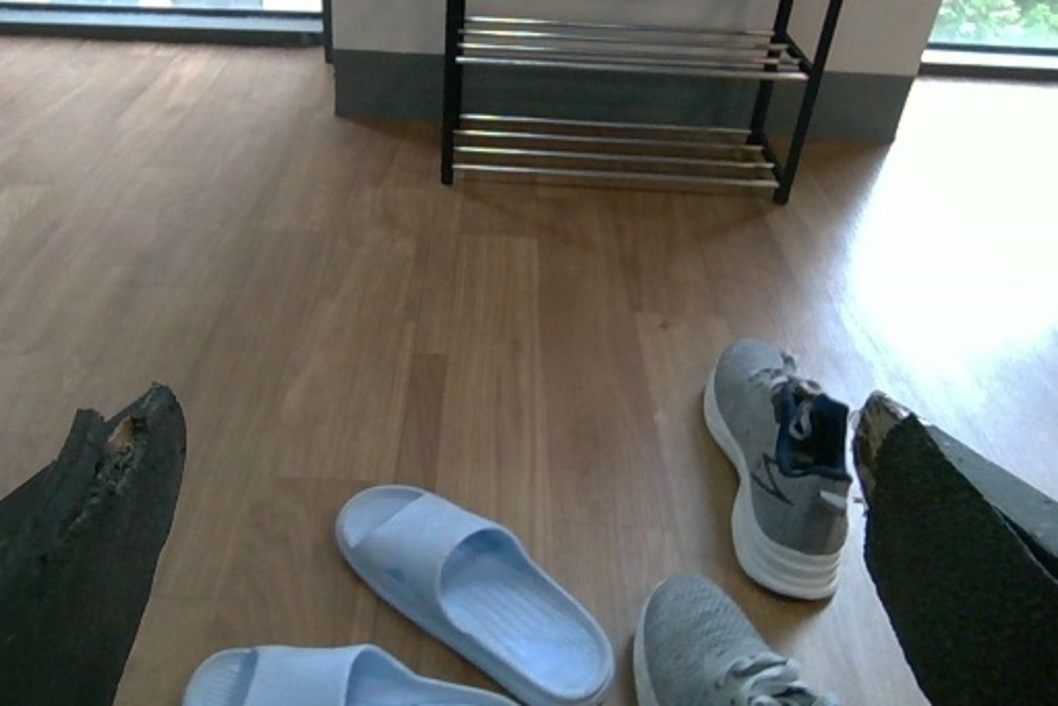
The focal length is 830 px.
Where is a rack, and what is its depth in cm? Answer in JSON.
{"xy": [698, 158], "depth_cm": 128.8}
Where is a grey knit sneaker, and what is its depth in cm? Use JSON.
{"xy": [781, 431], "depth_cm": 65.6}
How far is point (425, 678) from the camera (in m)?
0.558
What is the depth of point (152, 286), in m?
0.986
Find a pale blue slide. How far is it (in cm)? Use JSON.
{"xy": [446, 566], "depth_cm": 62.3}
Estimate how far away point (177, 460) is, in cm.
10.0
